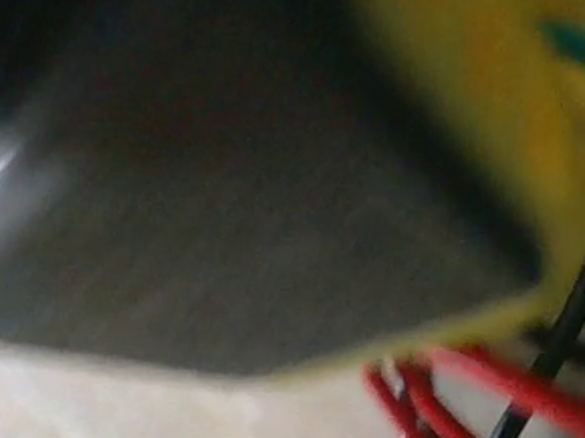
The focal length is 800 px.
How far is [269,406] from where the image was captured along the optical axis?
0.130m

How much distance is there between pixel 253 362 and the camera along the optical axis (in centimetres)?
6.2

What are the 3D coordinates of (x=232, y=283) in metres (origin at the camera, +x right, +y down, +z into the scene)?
(-0.004, 0.004, 0.048)

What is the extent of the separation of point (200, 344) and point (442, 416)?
0.065 m

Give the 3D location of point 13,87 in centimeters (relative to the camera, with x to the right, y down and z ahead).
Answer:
(-1.4, -0.6, 3.9)

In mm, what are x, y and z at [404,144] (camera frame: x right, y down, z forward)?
(5, -4, 39)

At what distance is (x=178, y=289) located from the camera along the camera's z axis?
5.0 cm

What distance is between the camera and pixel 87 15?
0.033 m

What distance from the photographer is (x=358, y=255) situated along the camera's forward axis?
0.144 ft

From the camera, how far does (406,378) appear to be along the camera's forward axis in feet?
0.381

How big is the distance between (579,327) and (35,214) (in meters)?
0.087

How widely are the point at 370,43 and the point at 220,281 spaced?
0.018 meters

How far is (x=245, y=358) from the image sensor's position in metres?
0.061

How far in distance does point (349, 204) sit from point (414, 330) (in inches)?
0.64

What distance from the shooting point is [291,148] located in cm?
3.6

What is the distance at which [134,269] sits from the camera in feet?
0.157

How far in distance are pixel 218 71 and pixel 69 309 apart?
0.029 meters
